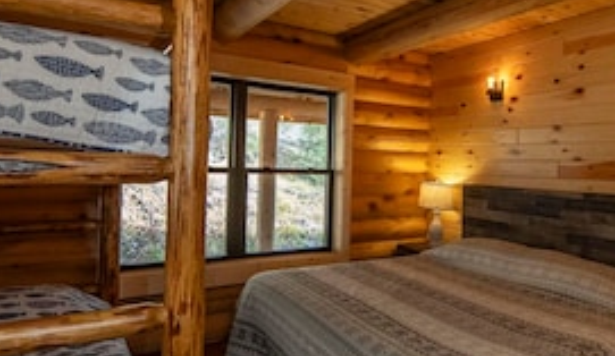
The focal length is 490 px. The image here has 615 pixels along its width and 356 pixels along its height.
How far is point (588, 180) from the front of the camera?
3.15m

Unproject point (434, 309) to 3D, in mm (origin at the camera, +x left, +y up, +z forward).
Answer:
(-640, -656, 2301)

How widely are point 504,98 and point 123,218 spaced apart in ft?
9.85

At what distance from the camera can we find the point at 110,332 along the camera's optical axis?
104cm

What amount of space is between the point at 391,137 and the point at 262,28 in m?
1.48

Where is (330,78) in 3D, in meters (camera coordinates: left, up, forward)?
(-0.23, 0.80, 4.20)

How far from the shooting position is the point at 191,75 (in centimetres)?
112

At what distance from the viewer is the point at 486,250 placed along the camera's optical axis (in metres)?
3.13

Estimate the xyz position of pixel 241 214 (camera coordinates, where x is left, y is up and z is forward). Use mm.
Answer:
(485, -317, 3993)

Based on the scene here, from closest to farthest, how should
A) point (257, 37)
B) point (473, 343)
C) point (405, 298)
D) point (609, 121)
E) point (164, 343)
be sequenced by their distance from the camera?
1. point (164, 343)
2. point (473, 343)
3. point (405, 298)
4. point (609, 121)
5. point (257, 37)

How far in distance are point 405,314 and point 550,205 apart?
68.3 inches

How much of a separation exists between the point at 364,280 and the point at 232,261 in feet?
4.36

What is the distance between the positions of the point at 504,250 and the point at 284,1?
202cm

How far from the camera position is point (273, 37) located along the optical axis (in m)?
4.05

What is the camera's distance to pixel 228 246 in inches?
155

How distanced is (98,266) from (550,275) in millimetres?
2718

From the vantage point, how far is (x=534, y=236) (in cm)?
341

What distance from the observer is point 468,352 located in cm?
174

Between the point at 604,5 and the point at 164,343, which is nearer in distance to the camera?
the point at 164,343

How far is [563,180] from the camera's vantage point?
3.32 m

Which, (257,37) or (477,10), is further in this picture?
(257,37)

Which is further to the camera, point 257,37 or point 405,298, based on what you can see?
point 257,37

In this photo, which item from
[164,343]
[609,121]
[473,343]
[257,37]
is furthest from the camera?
[257,37]
